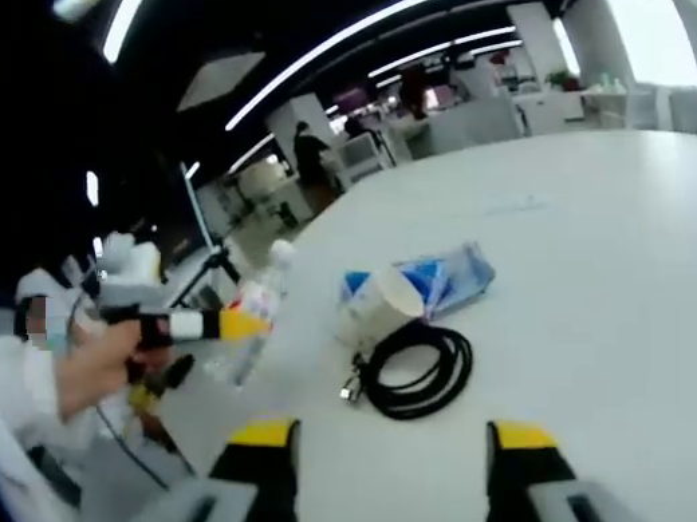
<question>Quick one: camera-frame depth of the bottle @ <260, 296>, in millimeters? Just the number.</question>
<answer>274</answer>
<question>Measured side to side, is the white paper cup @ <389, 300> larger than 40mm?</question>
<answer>Yes.</answer>
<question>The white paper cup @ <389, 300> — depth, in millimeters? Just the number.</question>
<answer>258</answer>
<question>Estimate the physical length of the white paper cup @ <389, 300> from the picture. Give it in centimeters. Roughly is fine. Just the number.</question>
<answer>10</answer>
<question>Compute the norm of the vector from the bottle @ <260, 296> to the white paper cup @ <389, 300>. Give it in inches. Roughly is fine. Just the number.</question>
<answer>5</answer>
